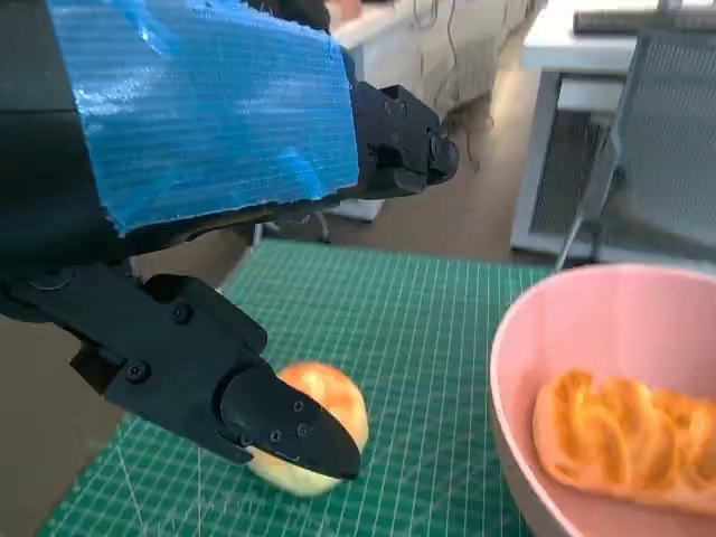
| point (313, 495) depth (from camera) | 10 in |
| point-to-point distance the round bread roll seen at (344, 401)–point (313, 495) | 2 in |
| far object point (631, 191) vs the round bread roll seen at (344, 401) | Point (631, 191) |
